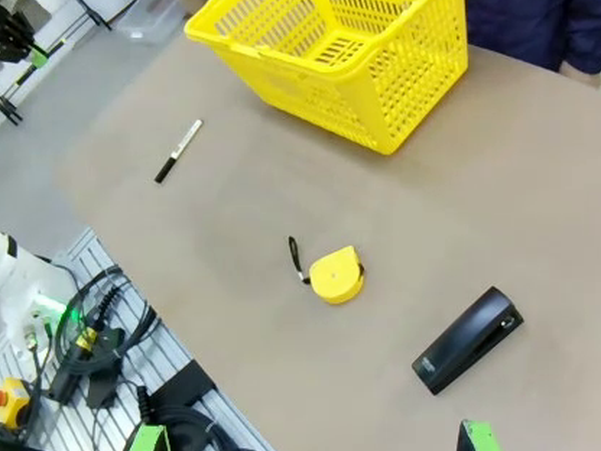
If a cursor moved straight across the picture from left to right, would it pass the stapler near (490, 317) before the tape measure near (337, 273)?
no
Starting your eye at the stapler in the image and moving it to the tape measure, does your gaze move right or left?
left
